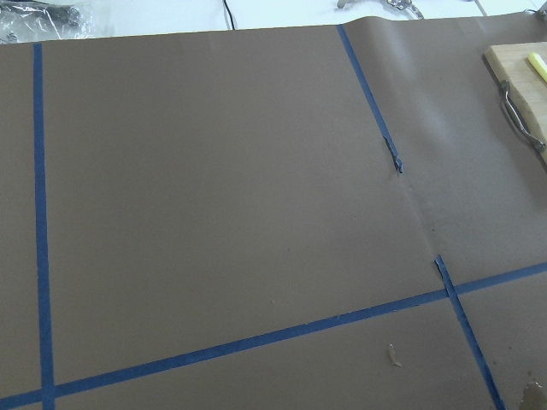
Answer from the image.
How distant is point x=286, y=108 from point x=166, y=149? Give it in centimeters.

Approximately 15.8 cm

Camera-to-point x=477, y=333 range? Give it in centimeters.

Approximately 41.8 cm

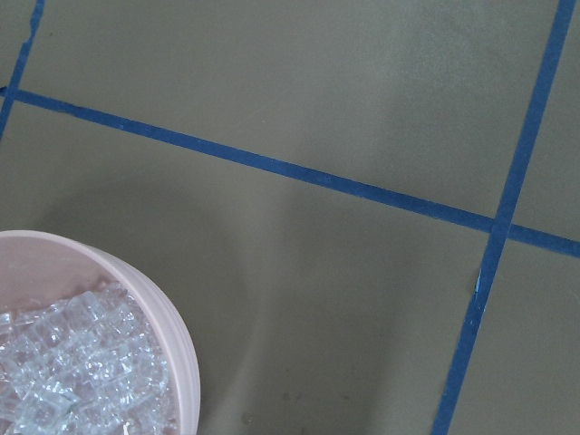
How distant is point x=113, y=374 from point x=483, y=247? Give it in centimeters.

Approximately 25.1 cm

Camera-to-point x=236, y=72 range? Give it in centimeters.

Approximately 32.0 cm

